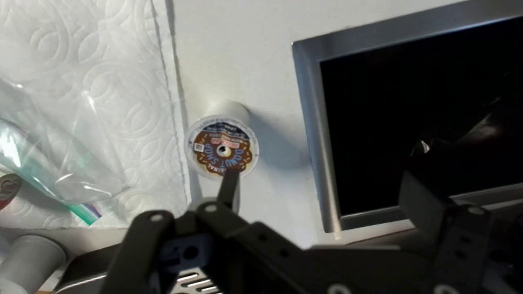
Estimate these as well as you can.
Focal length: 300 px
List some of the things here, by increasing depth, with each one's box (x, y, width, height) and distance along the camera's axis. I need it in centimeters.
- white paper towel: [0, 0, 190, 229], 20.5 cm
- black tray with silver frame: [293, 0, 230, 232], 20.9 cm
- clear plastic zip bag: [0, 79, 127, 141], 24.8 cm
- metal drip tray: [53, 245, 168, 49], 27.3 cm

